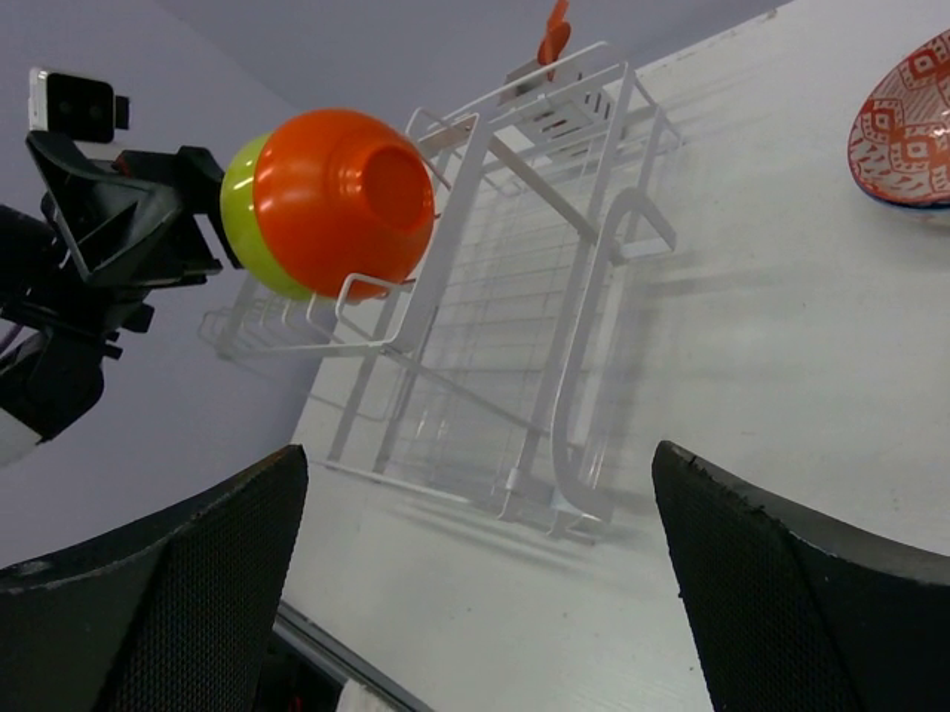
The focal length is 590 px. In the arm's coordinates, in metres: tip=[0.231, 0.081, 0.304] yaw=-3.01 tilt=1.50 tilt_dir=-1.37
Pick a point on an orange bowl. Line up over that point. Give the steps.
Orange bowl: pixel (349, 200)
Spot straight below the gripper: (854, 606)
Offset right in the image ≈ -0.096 m
Offset up in the image ≈ 0.168 m
Image right, in the arm's axes = (cos(yaw), sin(yaw)) = (cos(-3.01), sin(-3.01)) = (-0.991, -0.131)
Image up, in the arm's axes = (-sin(yaw), cos(yaw)) = (0.131, -0.991)
Move = offset right × image right + offset up × image up = -0.096 × (-0.991, -0.131) + 0.168 × (0.131, -0.991) = (0.117, -0.154) m
Goal = tip + move = (0.231, 0.081) + (0.117, -0.154) = (0.348, -0.073) m
Length of the move = √(0.117² + (-0.154)²) = 0.193 m
Lined up before the move (within 0.02 m)? 0.193 ≥ 0.02, so no
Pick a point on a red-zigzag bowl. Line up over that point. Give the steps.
Red-zigzag bowl: pixel (906, 126)
Spot straight below the gripper: (854, 606)
Offset right in the image ≈ 0.131 m
Offset up in the image ≈ 0.265 m
Image right, in the arm's axes = (cos(yaw), sin(yaw)) = (cos(-3.01), sin(-3.01)) = (-0.991, -0.131)
Image up, in the arm's axes = (-sin(yaw), cos(yaw)) = (0.131, -0.991)
Move = offset right × image right + offset up × image up = 0.131 × (-0.991, -0.131) + 0.265 × (0.131, -0.991) = (-0.095, -0.280) m
Goal = tip + move = (0.231, 0.081) + (-0.095, -0.280) = (0.136, -0.199) m
Length of the move = √((-0.095)² + (-0.280)²) = 0.296 m
Lined up before the move (within 0.02 m)? 0.296 ≥ 0.02, so no
